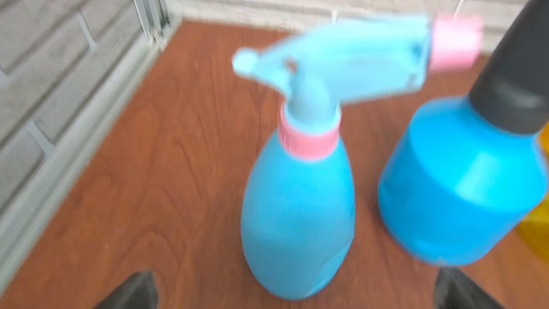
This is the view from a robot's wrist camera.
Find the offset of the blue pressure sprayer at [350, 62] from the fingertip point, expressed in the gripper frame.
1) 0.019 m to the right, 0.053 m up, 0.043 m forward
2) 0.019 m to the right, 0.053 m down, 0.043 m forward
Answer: 1) 0.019 m to the right, 0.053 m up, 0.043 m forward
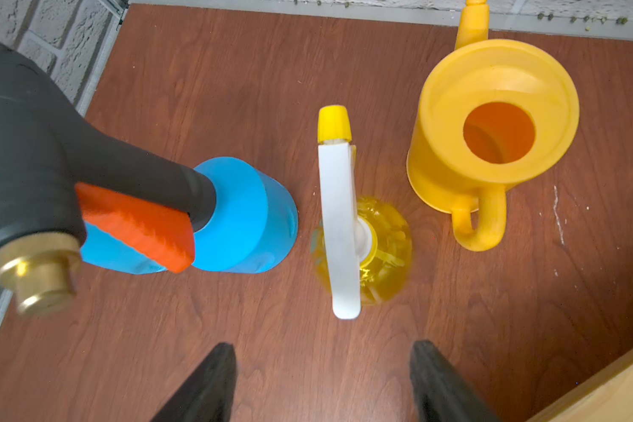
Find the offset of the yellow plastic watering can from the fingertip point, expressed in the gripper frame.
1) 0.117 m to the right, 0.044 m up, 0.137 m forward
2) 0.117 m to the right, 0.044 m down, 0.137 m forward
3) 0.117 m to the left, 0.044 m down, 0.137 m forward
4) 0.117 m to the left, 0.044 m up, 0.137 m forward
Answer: 1) 0.117 m to the right, 0.044 m up, 0.137 m forward
